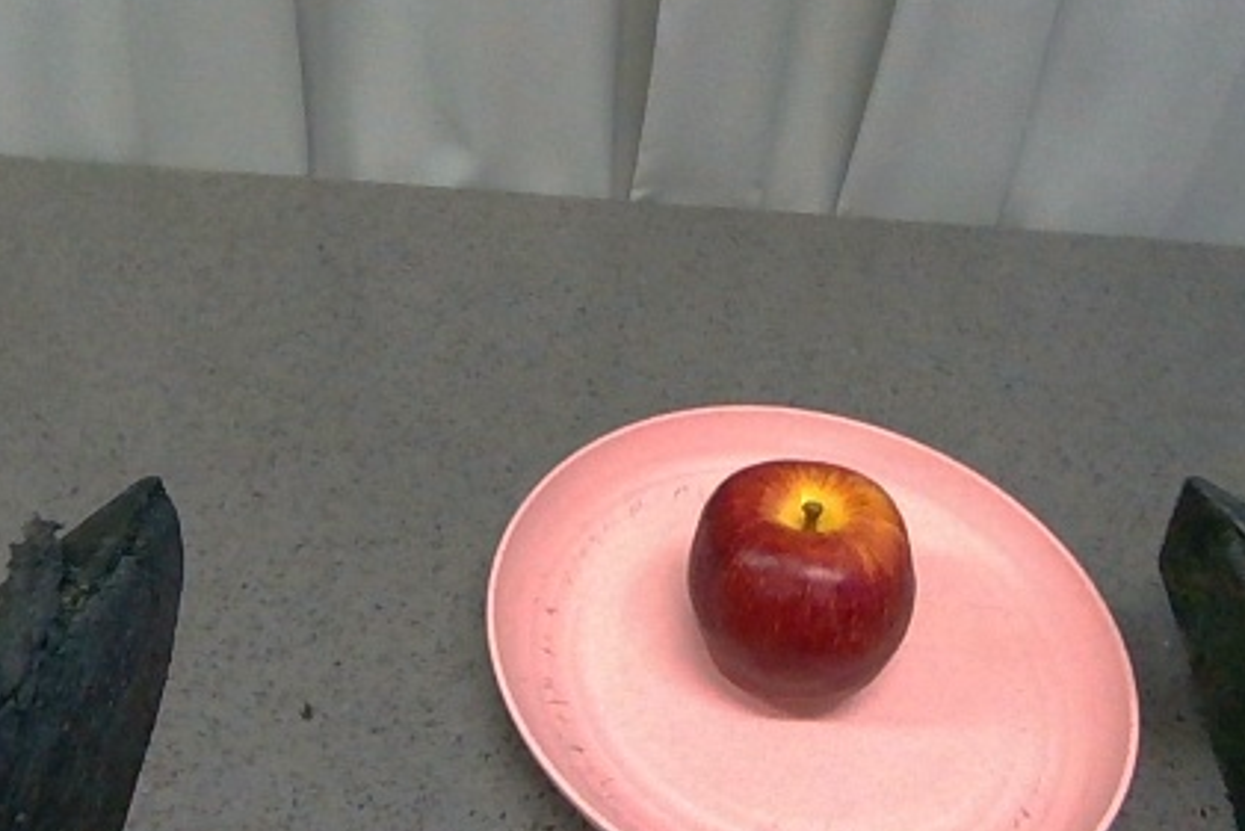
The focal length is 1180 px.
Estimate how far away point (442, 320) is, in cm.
61.5
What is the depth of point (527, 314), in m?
0.62
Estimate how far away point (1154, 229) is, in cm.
72.2
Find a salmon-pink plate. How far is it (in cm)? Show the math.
Pixel: (918, 808)
Edges: (494, 564), (1128, 775)
Apparent size = sqrt((1128 - 494)^2 + (775 - 564)^2) = 668 px
Actual size: about 22.1 cm
Distance from the camera = focal length * actual size / apparent size = 1180 * 22.1 / 668 = 39.0 cm
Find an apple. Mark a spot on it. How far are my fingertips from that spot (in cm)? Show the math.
Where the fingertips would meet: pixel (670, 515), depth: about 10.2 cm
Apple: pixel (799, 578), depth: about 37.9 cm
Ahead = object depth - fingertip depth = 37.9 - 10.2 = 27.7 cm
Right of the fingertips: about 7.0 cm
Down from the fingertips: about 7.0 cm
Distance = sqrt(ahead^2 + right^2 + down^2) = sqrt(27.7^2 + 7.0^2 + 7.0^2) = 29.4 cm
